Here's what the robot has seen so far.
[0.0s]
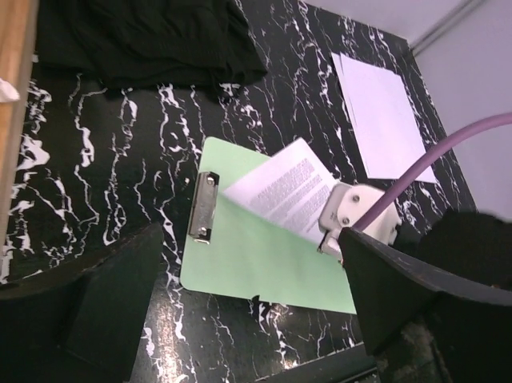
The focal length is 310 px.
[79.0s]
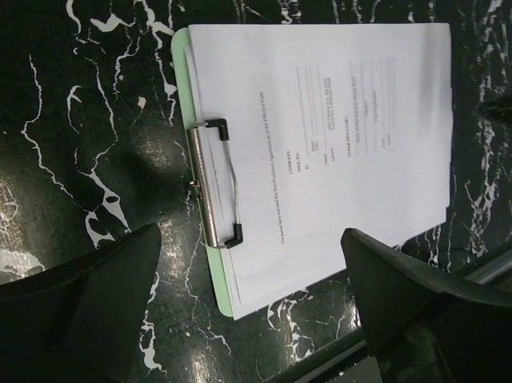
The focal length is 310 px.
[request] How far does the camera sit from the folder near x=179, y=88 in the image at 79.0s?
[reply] It's 21.0 centimetres away.
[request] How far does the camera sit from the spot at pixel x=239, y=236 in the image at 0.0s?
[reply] About 42.1 centimetres.
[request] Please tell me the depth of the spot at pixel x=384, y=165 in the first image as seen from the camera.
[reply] I'd say 62.4 centimetres.
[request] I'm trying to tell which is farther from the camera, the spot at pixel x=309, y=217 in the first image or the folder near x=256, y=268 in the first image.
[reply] The spot at pixel x=309, y=217 in the first image, it's more distant.
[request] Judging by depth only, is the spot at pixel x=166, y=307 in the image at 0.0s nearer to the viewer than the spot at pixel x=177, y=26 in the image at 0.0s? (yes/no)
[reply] yes
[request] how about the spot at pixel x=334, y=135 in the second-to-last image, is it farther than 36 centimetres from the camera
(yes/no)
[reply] yes
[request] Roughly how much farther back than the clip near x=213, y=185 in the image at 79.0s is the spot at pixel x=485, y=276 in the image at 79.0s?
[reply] Something like 23.4 centimetres.
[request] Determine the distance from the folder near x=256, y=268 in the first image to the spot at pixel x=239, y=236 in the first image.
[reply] Close to 4.7 centimetres.
